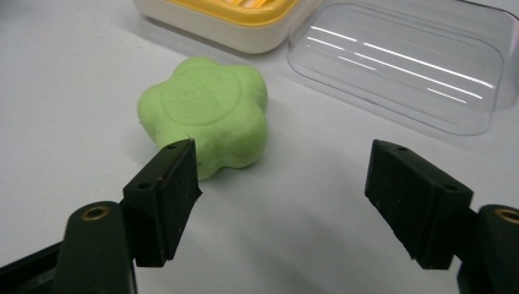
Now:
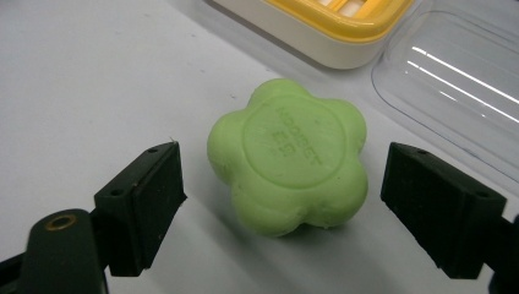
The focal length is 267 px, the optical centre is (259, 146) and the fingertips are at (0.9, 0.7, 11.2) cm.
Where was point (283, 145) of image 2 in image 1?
[191, 98]
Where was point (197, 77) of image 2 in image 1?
[142, 77]
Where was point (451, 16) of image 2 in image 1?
[352, 6]
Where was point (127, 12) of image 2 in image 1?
[83, 37]
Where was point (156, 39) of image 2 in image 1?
[107, 54]
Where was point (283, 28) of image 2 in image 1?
[206, 28]
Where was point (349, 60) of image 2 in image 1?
[261, 43]
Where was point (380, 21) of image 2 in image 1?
[274, 6]
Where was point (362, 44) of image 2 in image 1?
[266, 27]
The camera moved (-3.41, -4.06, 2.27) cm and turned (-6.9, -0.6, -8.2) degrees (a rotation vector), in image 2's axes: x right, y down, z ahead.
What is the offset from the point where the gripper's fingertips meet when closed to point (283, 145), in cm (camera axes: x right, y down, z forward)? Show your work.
Match in image 1: (191, 98)
Lens distortion: small
Without the rotation = (191, 98) rotated by (6.9, 0.6, 8.2) degrees = (202, 55)
Shift in y = 55 - 145 = -90 px
Pixels from centre = 55 - 146 = -91 px
Depth = (focal length × move down - pixels from centre × move ahead) / shift = (267 × (-4.06) - (-91) × 2.27) / (-90) = (-1084.02 - (-206.57)) / (-90) = -877.45 / (-90) = 9.7 cm
Right of the camera = (x - centre x) × depth / focal length = (283 - 259) × 9.7 / 267 = 0.9 cm
Down from the camera = (y - centre y) × depth / focal length = (145 - 146) × 9.7 / 267 = 0.0 cm
Offset = (right, down, depth) - fingertips = (0.9, 0.0, 9.7) - (0.9, 0.7, 11.2) = (0.0, -0.7, -1.5) cm
Between the fingers? maybe
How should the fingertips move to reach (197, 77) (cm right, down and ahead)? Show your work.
Match in image 1: (142, 77)
Lens distortion: small
Without the rotation = (142, 77) rotated by (6.9, 0.6, 8.2) degrees = (154, 25)
Shift in y = 25 - 77 = -52 px
Pixels from centre = 25 - 146 = -121 px
Depth = (focal length × move down - pixels from centre × move ahead) / shift = (267 × (-4.06) - (-121) × 2.27) / (-52) = (-1084.02 - (-274.67)) / (-52) = -809.35 / (-52) = 15.6 cm
Right of the camera = (x - centre x) × depth / focal length = (197 - 259) × 15.6 / 267 = -3.6 cm
Down from the camera = (y - centre y) × depth / focal length = (77 - 146) × 15.6 / 267 = -4.0 cm
Offset = (right, down, depth) - fingertips = (-3.6, -4.0, 15.6) - (0.9, 0.7, 11.2) = (-4.5, -4.7, 4.4) cm
Between the fingers? no
